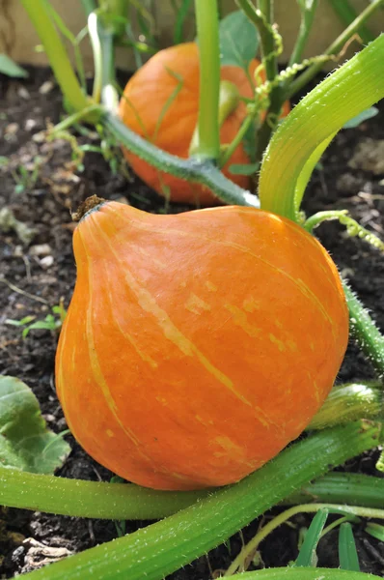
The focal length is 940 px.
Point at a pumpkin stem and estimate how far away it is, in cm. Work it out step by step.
Location: (223, 111)
Edges: (189, 156), (235, 86)
Apparent span = sqrt((235 - 189)^2 + (156 - 86)^2) = 84 px
Real span ≈ 7.1 cm
Distance from the camera = focal length * real span / apparent span = 940 * 7.1 / 84 = 79.5 cm
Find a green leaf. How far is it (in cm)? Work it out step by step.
Location: (237, 40)
Edges: (236, 11), (241, 68)
Apparent span = sqrt((241 - 236)^2 + (68 - 11)^2) = 57 px
Real span ≈ 4.9 cm
Distance from the camera = focal length * real span / apparent span = 940 * 4.9 / 57 = 80.8 cm
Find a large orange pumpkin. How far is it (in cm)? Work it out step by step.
Location: (195, 341)
Edges: (76, 437), (316, 243)
Apparent span = sqrt((316 - 76)^2 + (437 - 243)^2) = 309 px
Real span ≈ 18.8 cm
Distance from the camera = focal length * real span / apparent span = 940 * 18.8 / 309 = 57.2 cm
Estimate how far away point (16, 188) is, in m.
0.889
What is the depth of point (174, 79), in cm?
83.4
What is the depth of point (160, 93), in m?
0.835
